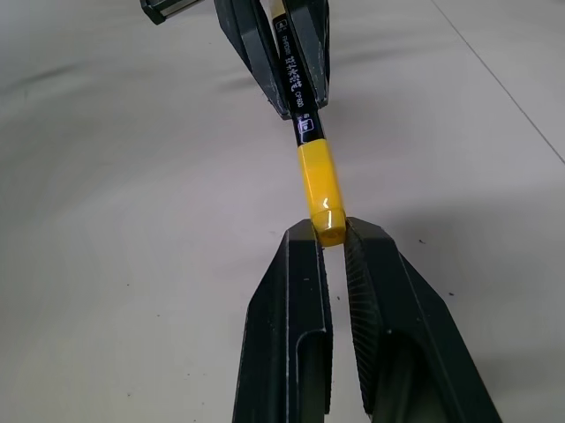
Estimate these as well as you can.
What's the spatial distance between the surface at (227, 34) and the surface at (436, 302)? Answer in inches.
About 4.6 inches
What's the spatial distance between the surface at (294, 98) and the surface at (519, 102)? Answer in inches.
About 8.8 inches
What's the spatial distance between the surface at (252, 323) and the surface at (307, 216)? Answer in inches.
About 5.2 inches
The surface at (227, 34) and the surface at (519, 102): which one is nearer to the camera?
The surface at (227, 34)
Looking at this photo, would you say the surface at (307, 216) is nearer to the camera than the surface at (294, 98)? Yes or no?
No
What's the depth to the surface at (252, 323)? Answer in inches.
About 2.5 inches
